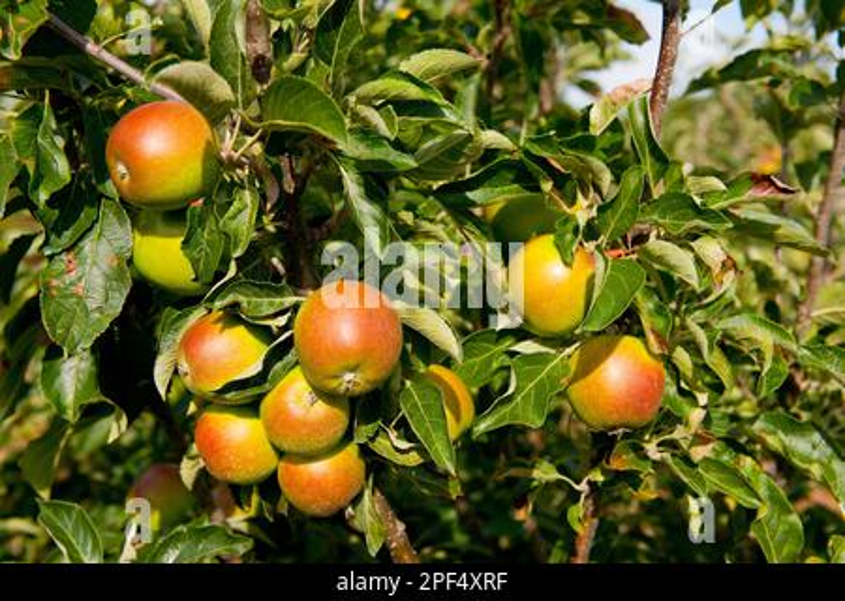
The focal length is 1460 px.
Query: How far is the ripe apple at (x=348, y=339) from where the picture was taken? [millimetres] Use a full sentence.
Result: Seen from the camera, the ripe apple at (x=348, y=339) lies at a depth of 846 mm.
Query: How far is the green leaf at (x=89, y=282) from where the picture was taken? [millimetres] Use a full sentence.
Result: Seen from the camera, the green leaf at (x=89, y=282) lies at a depth of 940 mm.
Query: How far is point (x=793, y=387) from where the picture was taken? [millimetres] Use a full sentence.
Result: Seen from the camera, point (x=793, y=387) lies at a depth of 1194 mm.
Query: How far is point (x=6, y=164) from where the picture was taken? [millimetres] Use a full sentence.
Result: Seen from the camera, point (x=6, y=164) lies at a depth of 912 mm.
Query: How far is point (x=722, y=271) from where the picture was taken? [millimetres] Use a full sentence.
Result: Seen from the camera, point (x=722, y=271) lies at a depth of 956 mm.
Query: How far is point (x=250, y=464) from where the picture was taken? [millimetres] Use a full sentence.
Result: Seen from the camera, point (x=250, y=464) lies at a depth of 931 mm.
